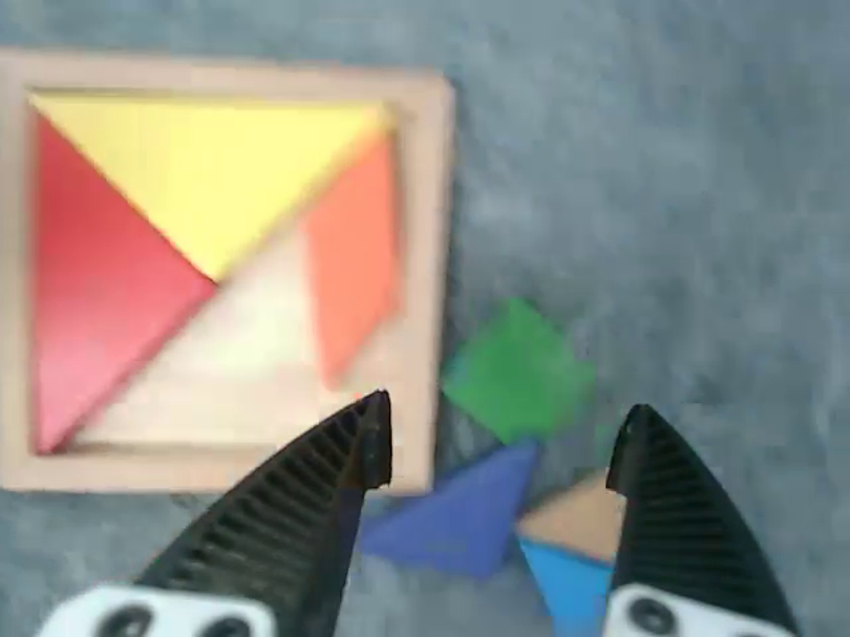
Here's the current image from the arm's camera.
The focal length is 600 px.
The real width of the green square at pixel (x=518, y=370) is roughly 42 millimeters.
